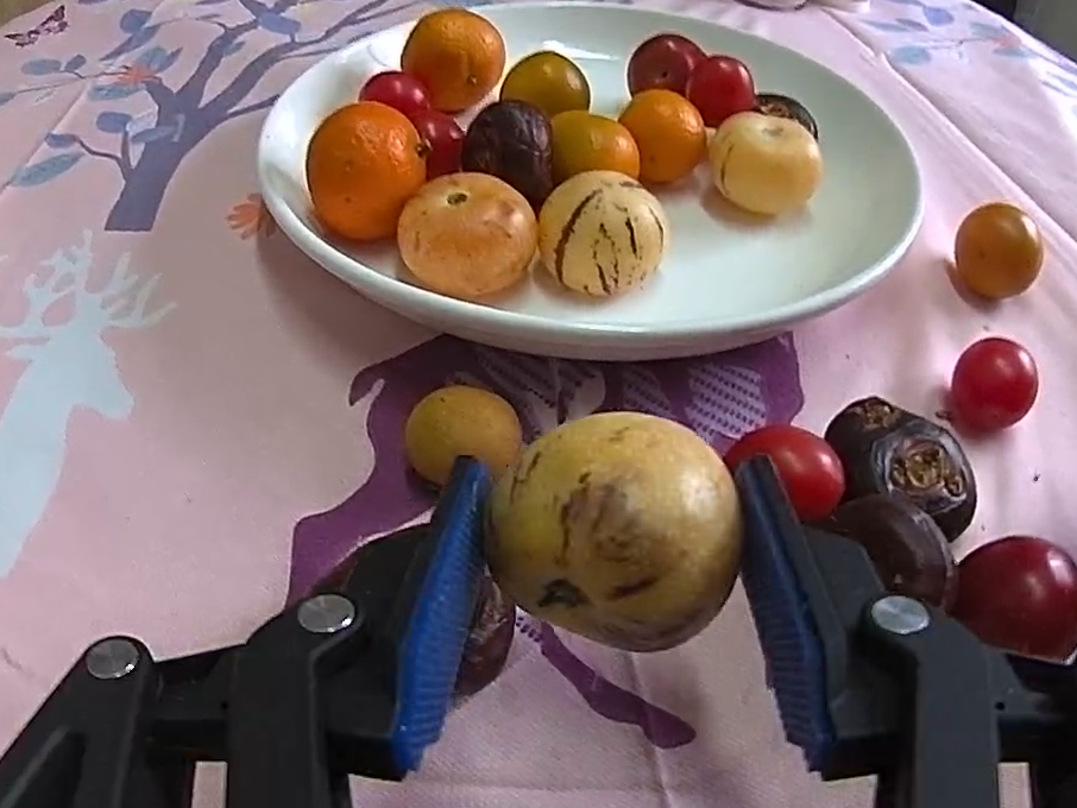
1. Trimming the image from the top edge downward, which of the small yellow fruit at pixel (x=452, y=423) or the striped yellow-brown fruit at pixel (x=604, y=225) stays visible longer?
the small yellow fruit
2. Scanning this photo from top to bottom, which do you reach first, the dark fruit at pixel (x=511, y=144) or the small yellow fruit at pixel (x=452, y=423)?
the dark fruit
